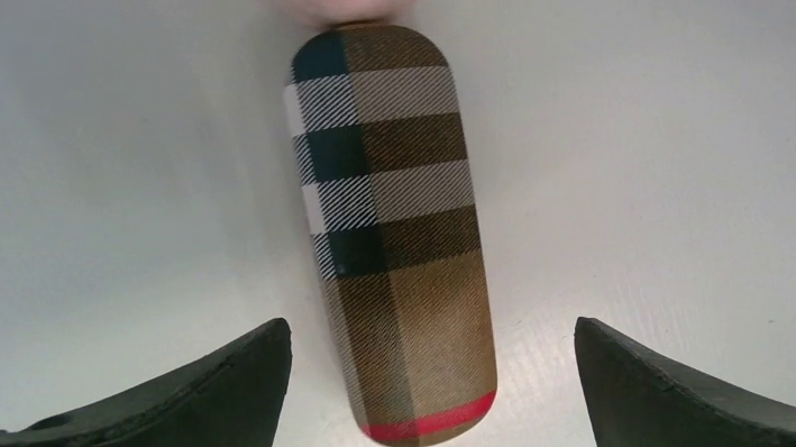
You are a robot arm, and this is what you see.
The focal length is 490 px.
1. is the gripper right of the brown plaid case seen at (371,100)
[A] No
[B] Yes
B
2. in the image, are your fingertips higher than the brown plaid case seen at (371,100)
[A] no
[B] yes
A
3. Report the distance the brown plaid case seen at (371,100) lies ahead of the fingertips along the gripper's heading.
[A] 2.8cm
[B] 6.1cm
B
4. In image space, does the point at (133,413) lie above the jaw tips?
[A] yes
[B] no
B
